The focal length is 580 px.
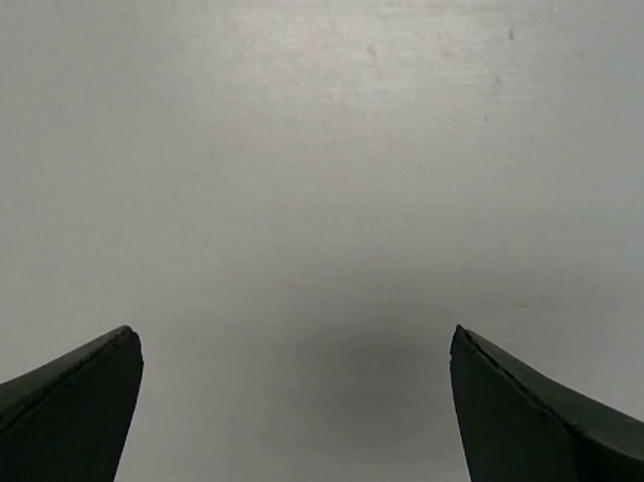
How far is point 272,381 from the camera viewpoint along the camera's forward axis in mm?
306

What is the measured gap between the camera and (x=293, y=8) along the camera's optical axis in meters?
0.277

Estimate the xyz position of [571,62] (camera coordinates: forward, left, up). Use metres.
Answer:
(0.269, -0.114, 0.082)

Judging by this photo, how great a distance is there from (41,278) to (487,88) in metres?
0.250

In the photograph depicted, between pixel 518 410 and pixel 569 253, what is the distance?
0.666 ft

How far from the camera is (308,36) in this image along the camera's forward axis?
10.97 inches

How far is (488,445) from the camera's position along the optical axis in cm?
11.5

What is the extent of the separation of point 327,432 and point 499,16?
224mm

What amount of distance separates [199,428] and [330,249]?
0.126 meters

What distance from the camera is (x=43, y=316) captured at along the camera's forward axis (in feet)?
1.028

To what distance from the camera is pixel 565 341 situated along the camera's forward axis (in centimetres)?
28.7

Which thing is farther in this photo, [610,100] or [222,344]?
[222,344]

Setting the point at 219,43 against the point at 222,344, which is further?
the point at 222,344

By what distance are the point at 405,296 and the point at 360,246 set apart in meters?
0.034

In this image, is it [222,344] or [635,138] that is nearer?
[635,138]

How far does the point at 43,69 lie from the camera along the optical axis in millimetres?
293

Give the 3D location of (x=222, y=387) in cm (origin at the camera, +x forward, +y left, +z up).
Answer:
(30.9, 5.4, -8.0)

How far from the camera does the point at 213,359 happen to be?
0.307 m

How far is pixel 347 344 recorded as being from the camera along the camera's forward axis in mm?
299

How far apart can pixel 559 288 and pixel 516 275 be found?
0.87 inches

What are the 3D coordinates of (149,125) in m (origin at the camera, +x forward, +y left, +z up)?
(0.292, 0.087, 0.057)
